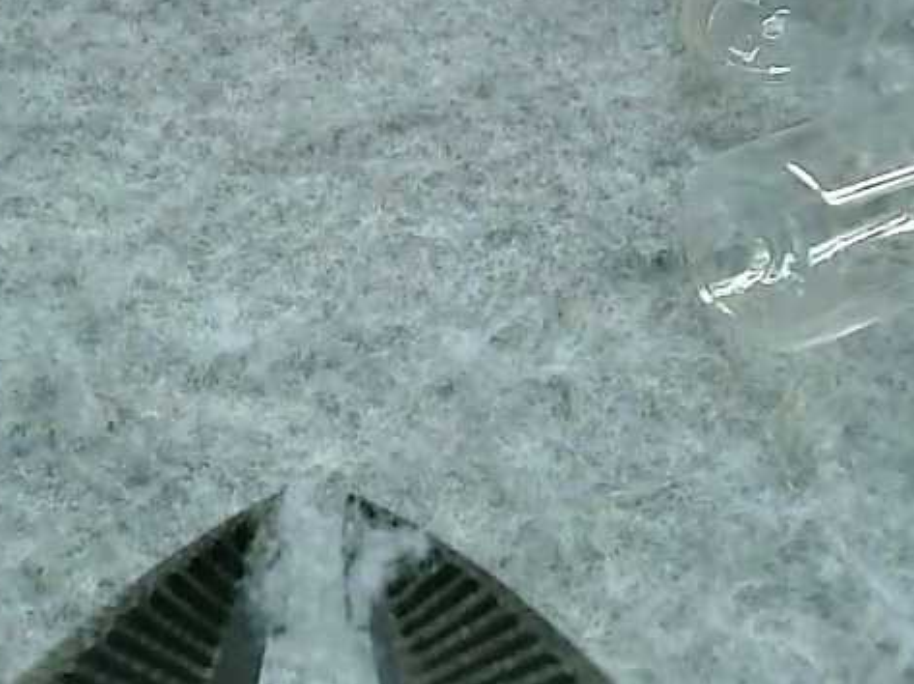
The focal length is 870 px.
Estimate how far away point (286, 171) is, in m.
0.191
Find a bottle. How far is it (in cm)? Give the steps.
Position in the image: (820, 227)
Edge pixels: (805, 124), (875, 321)
Size in the image = √((875 - 805)² + (321 - 124)²) = 209 px
Physical size ≈ 5.1 cm
Depth = focal length × physical size / size in the image = 870 × 5.1 / 209 = 21.2 cm
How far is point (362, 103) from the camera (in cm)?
19.9
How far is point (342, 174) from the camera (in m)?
0.192
